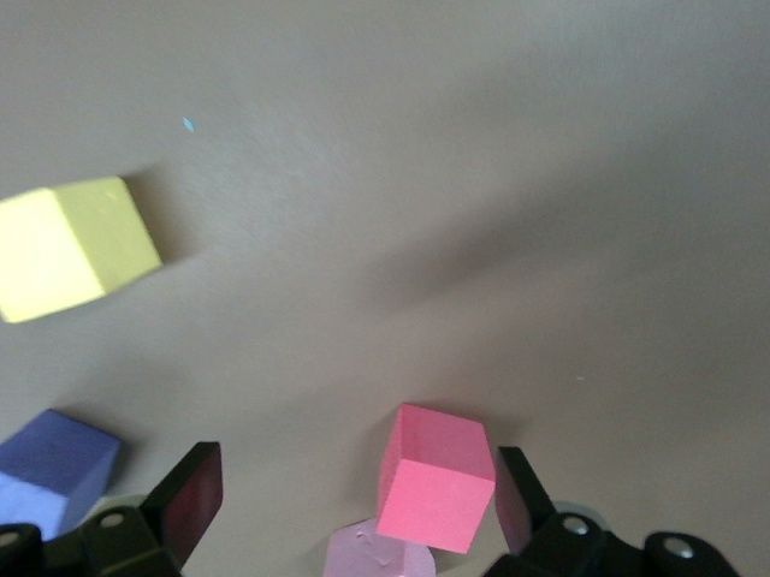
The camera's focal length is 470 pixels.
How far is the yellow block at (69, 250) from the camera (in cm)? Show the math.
Real size: about 5.9 cm
Opposite edges: (51, 187), (85, 302)
Size in the image = sqrt((85 - 51)^2 + (302 - 187)^2) = 120 px
Depth = focal length * real size / size in the image = 470 * 5.9 / 120 = 23.1 cm
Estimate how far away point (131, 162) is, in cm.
28.2
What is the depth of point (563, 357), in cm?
31.2
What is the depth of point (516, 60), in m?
0.259
